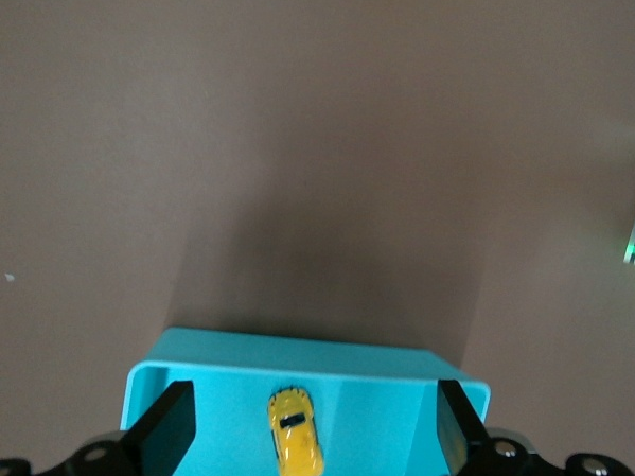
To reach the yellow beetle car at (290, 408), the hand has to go left.
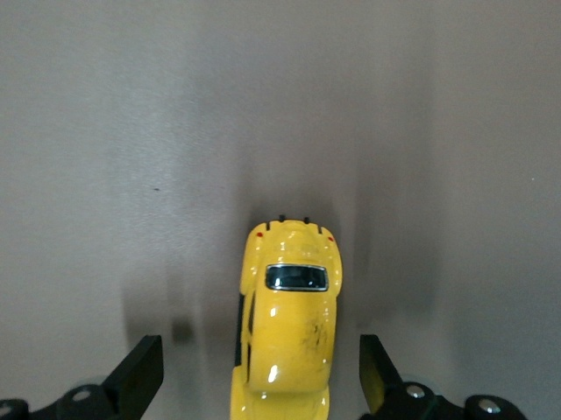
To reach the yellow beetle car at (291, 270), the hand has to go right.
